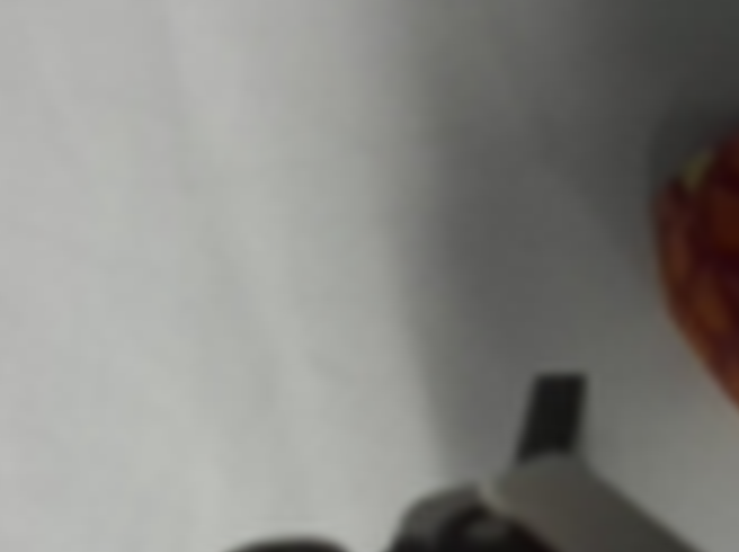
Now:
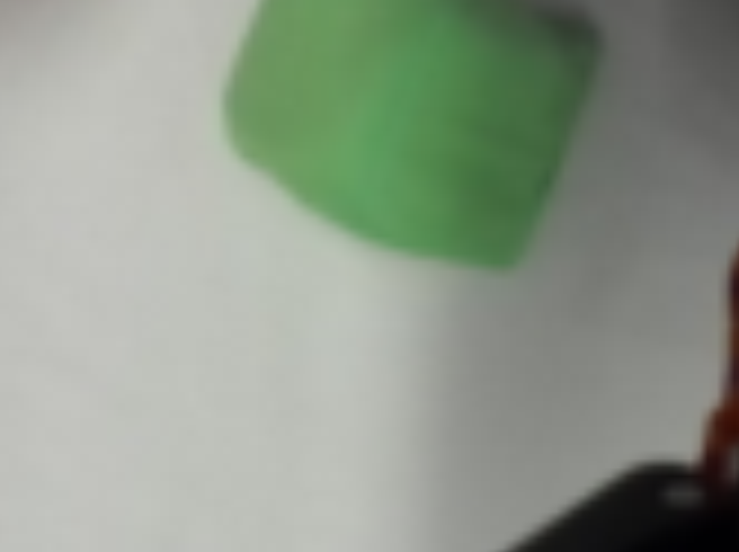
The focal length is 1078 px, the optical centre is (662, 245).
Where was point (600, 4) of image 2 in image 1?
out of view
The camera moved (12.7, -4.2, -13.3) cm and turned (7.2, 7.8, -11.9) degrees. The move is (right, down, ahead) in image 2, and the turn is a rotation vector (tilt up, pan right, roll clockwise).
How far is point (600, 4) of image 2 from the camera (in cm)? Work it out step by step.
Match in image 1: out of view, so can't triangulate
Depth by eye ≈ 34.2 cm
